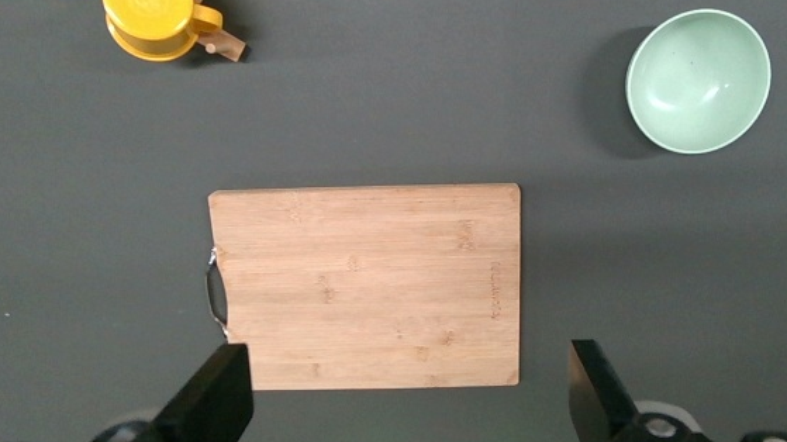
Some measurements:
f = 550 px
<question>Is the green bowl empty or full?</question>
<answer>Empty</answer>
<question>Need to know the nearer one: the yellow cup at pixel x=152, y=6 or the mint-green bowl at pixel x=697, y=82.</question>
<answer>The yellow cup</answer>
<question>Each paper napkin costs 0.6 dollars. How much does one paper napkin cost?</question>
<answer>0.6 dollars</answer>
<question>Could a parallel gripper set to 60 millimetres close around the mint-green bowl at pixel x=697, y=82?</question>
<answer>Nope</answer>
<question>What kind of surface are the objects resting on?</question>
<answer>They are resting on a plain, dark grey surface.</answer>
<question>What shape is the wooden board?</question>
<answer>Rectangular</answer>
